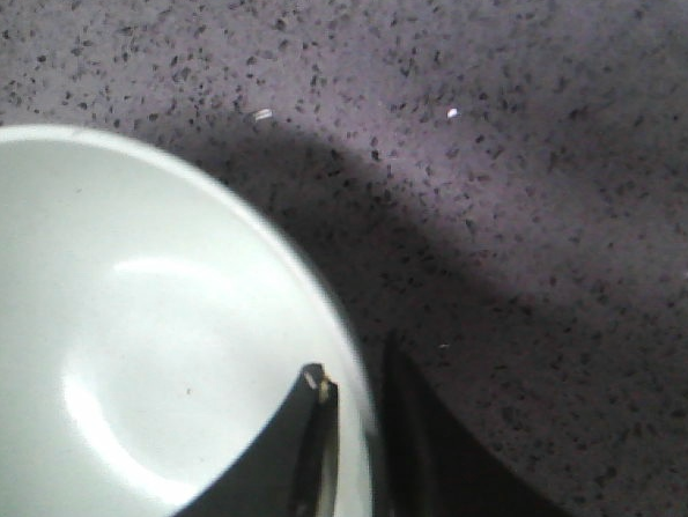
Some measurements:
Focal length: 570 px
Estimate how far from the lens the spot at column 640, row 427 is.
146 mm.
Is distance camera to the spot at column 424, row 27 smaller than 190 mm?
Yes.
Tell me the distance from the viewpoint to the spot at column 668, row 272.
143 mm.
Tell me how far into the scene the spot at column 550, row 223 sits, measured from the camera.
146 mm.
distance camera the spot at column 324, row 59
153 mm.
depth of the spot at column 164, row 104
161 mm.
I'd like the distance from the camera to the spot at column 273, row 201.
158 mm.
